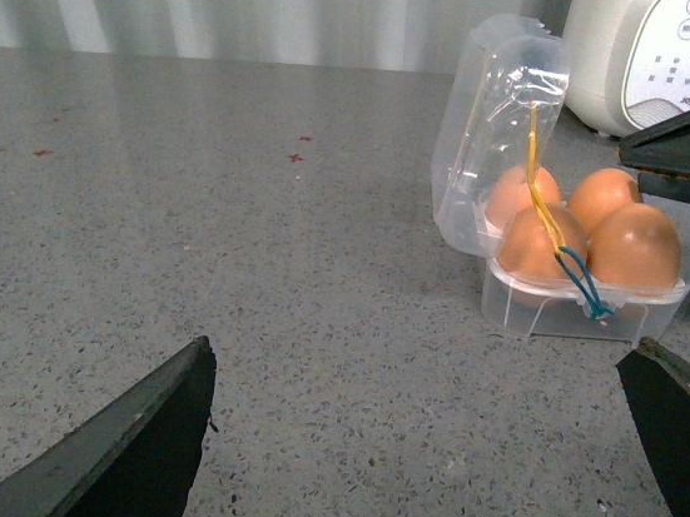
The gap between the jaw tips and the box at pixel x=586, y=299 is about 15.1 centimeters.
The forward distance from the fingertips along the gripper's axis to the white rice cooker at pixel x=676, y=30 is 37.4 centimeters.
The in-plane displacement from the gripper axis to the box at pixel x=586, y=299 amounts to 8.7 centimeters to the right and 6.2 centimeters down.
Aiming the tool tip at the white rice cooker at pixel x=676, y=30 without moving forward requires 24.7 centimeters to the right and 2.2 centimeters up.
